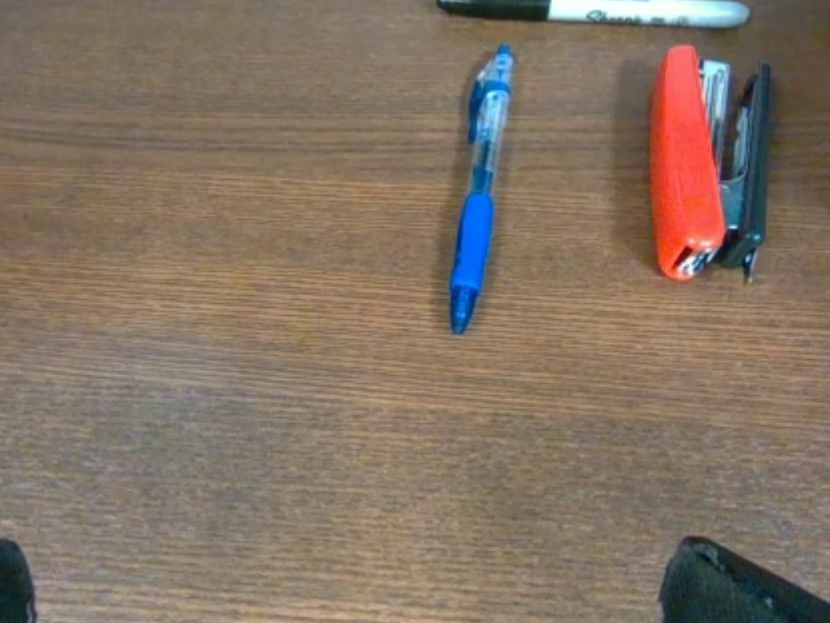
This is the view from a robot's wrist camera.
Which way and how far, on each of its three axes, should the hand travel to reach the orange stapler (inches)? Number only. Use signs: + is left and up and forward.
[-5, 1, 6]
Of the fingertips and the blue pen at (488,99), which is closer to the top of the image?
the blue pen at (488,99)
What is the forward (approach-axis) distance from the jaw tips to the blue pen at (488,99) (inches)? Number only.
8
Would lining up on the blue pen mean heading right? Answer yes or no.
yes
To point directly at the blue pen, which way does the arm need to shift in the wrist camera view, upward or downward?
up
